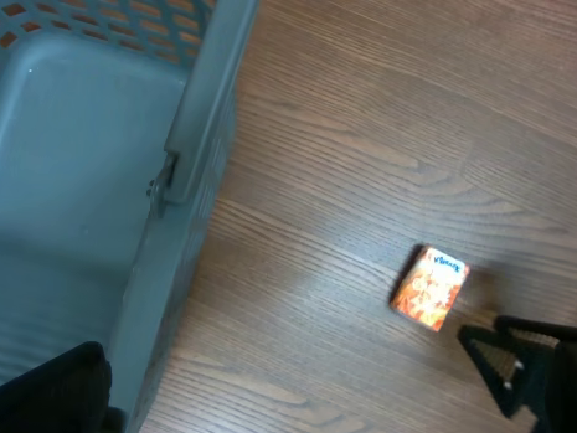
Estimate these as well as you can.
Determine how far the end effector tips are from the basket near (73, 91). 16.8 in
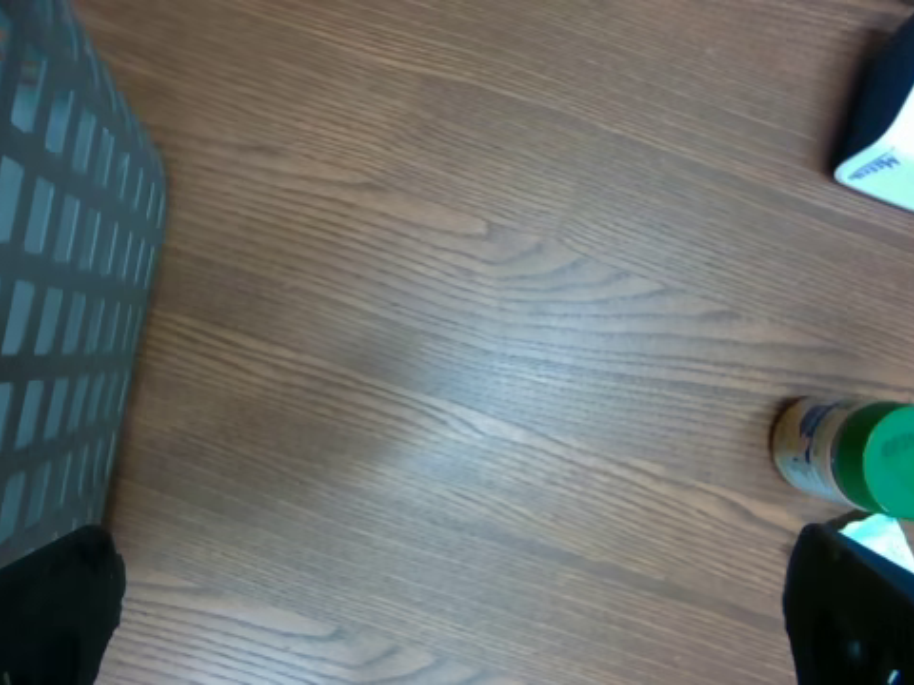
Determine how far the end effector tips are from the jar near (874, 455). 14.0 in
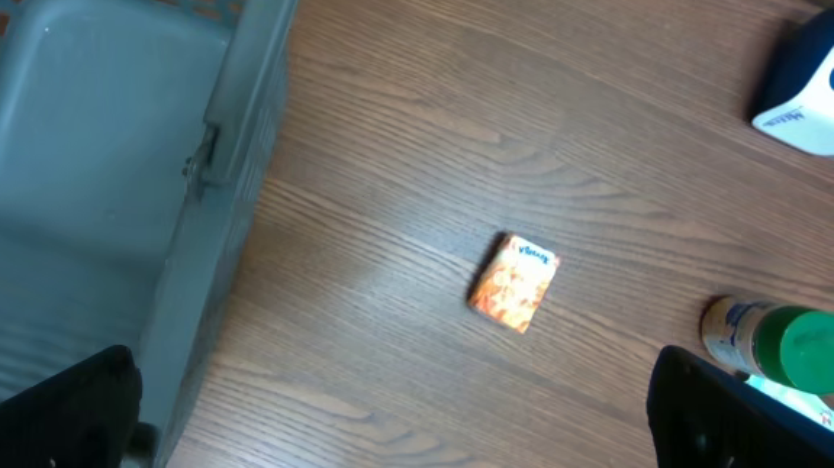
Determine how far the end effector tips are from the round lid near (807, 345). 17.4 in
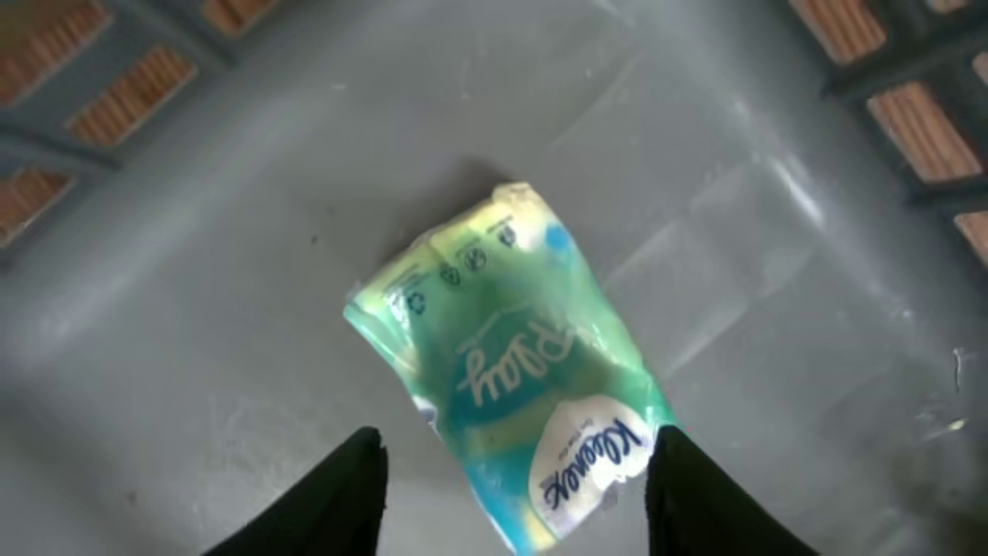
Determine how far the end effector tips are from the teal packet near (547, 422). 0.5 in
